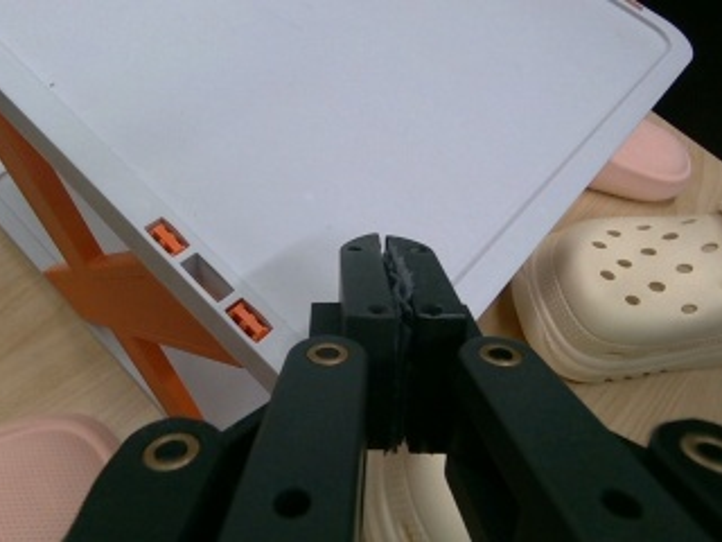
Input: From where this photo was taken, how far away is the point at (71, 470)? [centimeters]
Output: About 19.9cm from the camera.
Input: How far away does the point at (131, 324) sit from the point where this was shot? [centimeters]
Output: Roughly 16.8cm from the viewpoint.
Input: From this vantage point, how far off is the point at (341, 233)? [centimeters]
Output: 12.3cm or so.
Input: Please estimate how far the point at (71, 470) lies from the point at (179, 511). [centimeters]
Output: Estimated: 19.2cm.
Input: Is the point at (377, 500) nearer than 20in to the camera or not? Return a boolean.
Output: True
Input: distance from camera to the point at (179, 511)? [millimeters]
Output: It's roughly 49mm from the lens.
